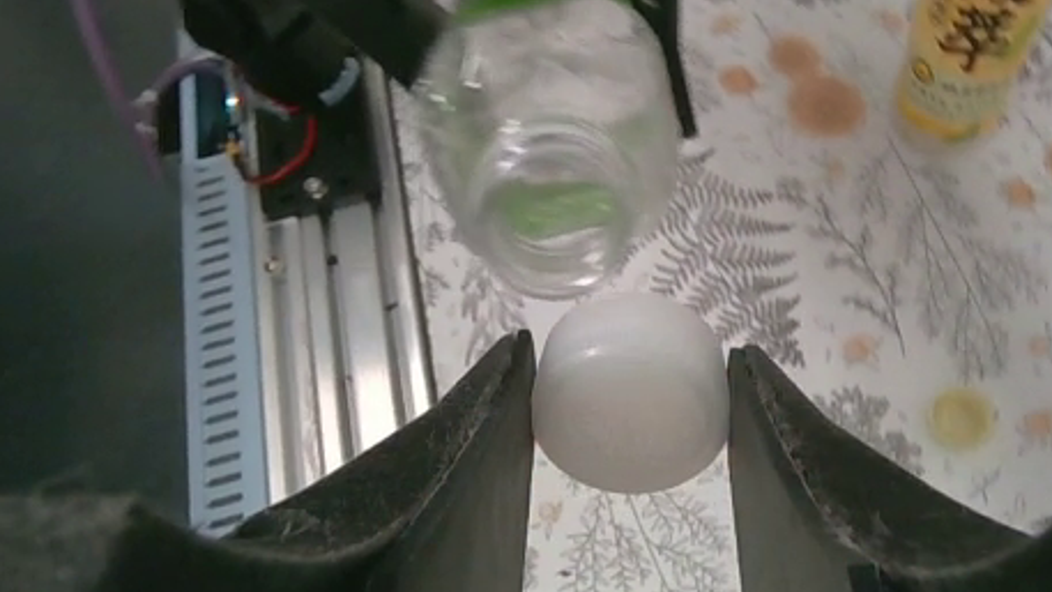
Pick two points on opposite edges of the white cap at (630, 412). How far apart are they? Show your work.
Physical size ~ 3.2 cm
Opposite edges: (630, 293), (630, 494)
Size in the image = 494 - 293 = 201 px
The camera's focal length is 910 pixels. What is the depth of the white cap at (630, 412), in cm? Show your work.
Depth = focal length * physical size / size in the image = 910 * 3.2 / 201 = 14.5 cm
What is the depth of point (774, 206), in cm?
51.4
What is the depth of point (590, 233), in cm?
18.7
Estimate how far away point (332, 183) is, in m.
0.534
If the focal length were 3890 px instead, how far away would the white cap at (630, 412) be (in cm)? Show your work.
Depth = focal length * physical size / size in the image = 3890 * 3.2 / 201 = 61.9 cm
